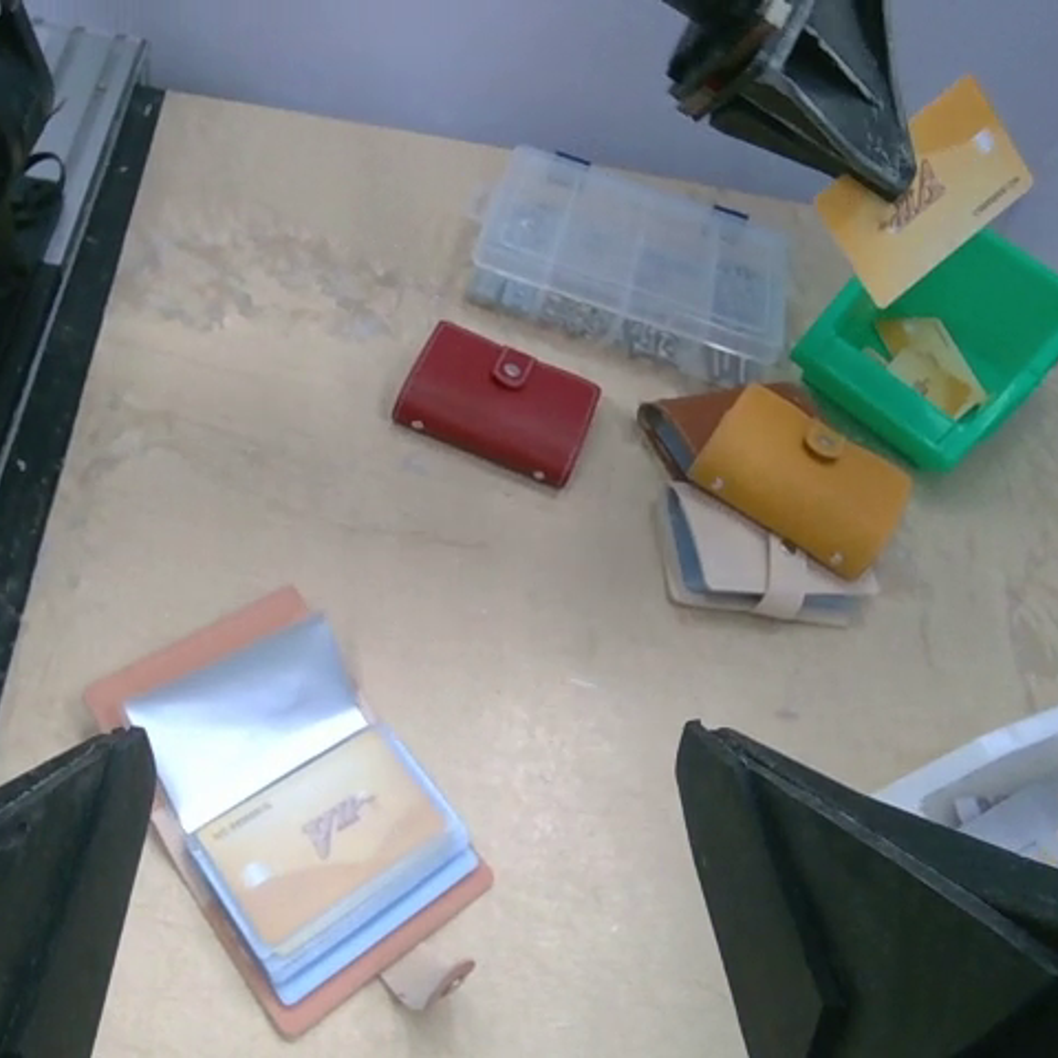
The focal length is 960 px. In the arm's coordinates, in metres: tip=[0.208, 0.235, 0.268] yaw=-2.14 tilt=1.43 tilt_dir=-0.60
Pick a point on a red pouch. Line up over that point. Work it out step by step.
Red pouch: pixel (486, 397)
Spot straight below the gripper: below the picture
Error right in the picture ~ 0.086 m
Error up in the picture ~ 0.337 m
Picture right, in the arm's axes = (cos(yaw), sin(yaw)) = (cos(-2.14), sin(-2.14)) = (-0.539, -0.842)
Picture up, in the arm's axes = (-sin(yaw), cos(yaw)) = (0.842, -0.539)
Move = error right * picture right + error up * picture up = 0.086 * (-0.539, -0.842) + 0.337 * (0.842, -0.539) = (0.237, -0.254) m
New position = tip + move = (0.208, 0.235) + (0.237, -0.254) = (0.445, -0.019) m
Length of the move = sqrt(0.237**2 + (-0.254)**2) = 0.347 m
Lined up before moving (within 0.02 m)? 0.347 >= 0.02, so no
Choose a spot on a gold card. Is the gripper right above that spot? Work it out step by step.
Gold card: pixel (895, 236)
Spot straight below the gripper: below the picture
Error right in the picture ~ 0.209 m
Error up in the picture ~ 0.273 m
Picture right, in the arm's axes = (cos(yaw), sin(yaw)) = (cos(-2.14), sin(-2.14)) = (-0.539, -0.842)
Picture up, in the arm's axes = (-sin(yaw), cos(yaw)) = (0.842, -0.539)
Move = error right * picture right + error up * picture up = 0.209 * (-0.539, -0.842) + 0.273 * (0.842, -0.539) = (0.117, -0.323) m
New position = tip + move = (0.208, 0.235) + (0.117, -0.323) = (0.325, -0.088) m
Length of the move = sqrt(0.117**2 + (-0.323)**2) = 0.344 m
Lined up (within 0.02 m)? 0.344 >= 0.02, so no
